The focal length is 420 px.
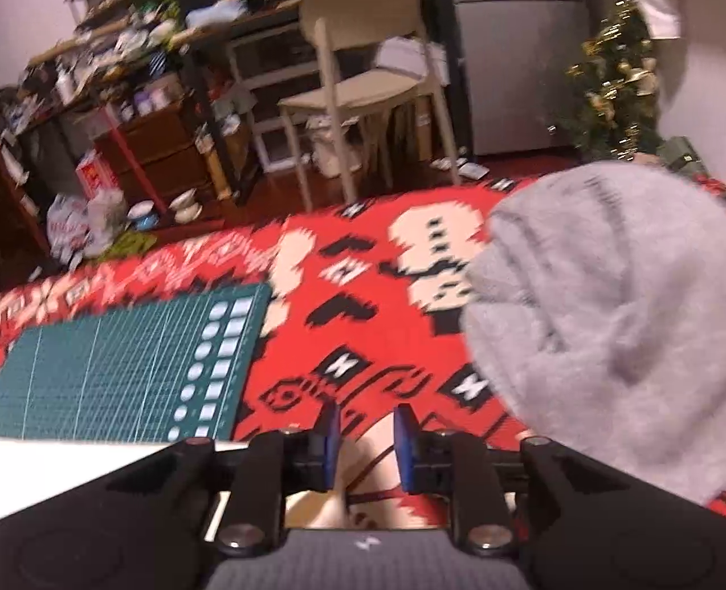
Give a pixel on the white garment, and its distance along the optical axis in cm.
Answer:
(41, 471), 18.9 cm

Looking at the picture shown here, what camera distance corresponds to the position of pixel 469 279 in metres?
0.235

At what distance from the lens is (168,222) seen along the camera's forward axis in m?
1.692

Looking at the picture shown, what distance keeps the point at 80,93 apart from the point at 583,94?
2.038 meters

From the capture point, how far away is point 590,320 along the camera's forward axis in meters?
0.142

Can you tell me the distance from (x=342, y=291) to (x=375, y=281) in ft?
0.073

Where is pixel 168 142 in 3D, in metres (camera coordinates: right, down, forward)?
(-0.831, -0.656, 1.592)

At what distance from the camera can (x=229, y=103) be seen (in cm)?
160.8

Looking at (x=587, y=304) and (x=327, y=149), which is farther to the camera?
(x=327, y=149)

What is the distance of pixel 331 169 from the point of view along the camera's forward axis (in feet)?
5.417

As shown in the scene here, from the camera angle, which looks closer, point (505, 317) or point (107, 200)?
point (505, 317)

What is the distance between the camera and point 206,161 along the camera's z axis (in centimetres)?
165.7

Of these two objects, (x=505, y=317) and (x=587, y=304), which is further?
(x=505, y=317)

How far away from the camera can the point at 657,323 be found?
12.2 centimetres

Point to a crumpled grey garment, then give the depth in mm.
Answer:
(638, 334), 124 mm

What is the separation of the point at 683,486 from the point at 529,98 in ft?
5.090

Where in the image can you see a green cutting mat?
(126, 367)

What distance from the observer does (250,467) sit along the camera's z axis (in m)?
0.076

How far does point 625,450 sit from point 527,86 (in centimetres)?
153.6

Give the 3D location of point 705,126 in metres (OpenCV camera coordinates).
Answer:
(0.950, -0.481, 0.818)
